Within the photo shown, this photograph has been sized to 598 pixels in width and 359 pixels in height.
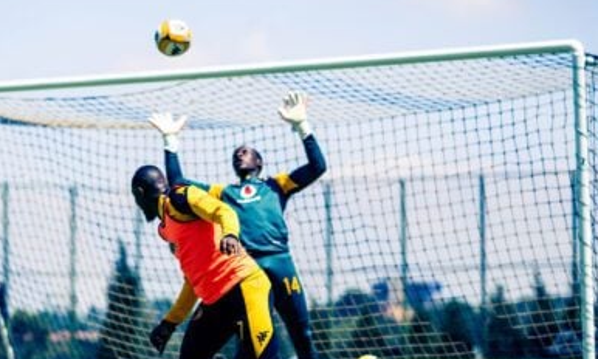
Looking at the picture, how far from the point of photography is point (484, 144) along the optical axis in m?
15.3

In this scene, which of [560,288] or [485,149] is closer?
[485,149]

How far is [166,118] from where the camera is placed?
34.4ft

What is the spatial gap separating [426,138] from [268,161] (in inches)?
74.3

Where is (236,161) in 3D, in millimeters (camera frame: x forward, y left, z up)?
(11883, 509, 145)

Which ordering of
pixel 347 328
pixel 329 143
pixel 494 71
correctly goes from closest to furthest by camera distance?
pixel 494 71
pixel 329 143
pixel 347 328

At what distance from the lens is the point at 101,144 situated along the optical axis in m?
17.6

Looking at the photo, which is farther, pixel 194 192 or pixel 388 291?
pixel 388 291

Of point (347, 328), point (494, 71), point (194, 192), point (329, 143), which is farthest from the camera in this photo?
point (347, 328)

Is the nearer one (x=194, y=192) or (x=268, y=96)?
(x=194, y=192)

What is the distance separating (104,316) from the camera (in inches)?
948

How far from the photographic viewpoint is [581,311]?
12.0 meters

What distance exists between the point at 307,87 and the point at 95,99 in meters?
2.60

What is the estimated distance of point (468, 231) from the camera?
72.3 ft

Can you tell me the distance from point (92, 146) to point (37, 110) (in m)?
1.13

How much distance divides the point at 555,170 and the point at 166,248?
6906 millimetres

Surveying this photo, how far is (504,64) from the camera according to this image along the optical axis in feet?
43.5

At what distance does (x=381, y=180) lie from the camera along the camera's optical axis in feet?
68.7

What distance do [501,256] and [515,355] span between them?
4.25 metres

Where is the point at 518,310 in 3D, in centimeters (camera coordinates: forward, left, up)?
(2806, -413, -248)

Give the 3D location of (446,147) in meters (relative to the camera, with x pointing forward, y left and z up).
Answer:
(16.68, -1.66, 0.36)

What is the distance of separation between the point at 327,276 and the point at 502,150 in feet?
29.7

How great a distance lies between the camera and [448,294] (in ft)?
93.2
